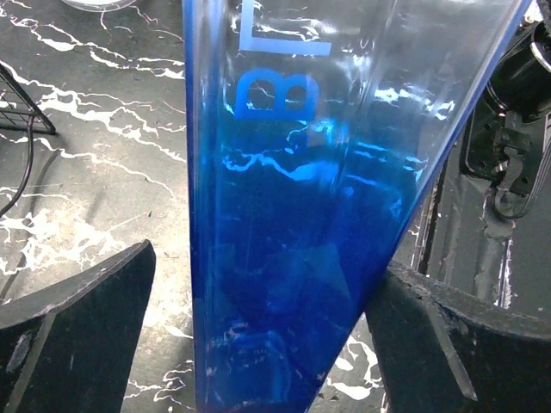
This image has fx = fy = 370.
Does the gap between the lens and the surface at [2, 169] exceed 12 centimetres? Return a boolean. true
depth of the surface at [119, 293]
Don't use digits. eleven centimetres
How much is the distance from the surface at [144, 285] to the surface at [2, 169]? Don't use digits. twenty-one centimetres
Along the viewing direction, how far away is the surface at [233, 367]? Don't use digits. thirteen centimetres
